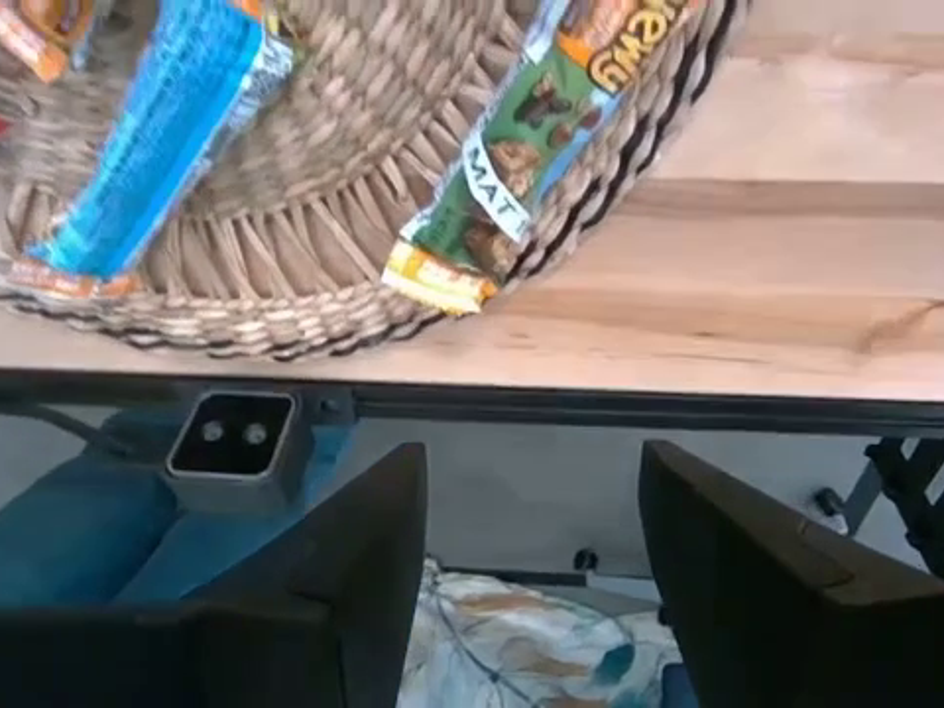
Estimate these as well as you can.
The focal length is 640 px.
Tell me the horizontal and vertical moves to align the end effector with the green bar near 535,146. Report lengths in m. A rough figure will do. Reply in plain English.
0.01m right and 0.05m up, then it's aligned.

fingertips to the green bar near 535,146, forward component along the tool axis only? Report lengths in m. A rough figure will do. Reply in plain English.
Roughly 0.09m ahead of the tips.

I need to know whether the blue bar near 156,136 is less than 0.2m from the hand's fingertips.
Yes.

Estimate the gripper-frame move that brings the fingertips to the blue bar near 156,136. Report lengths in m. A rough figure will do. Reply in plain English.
It's 0.10m left, 0.05m up and 0.10m forward in the gripper's frame.

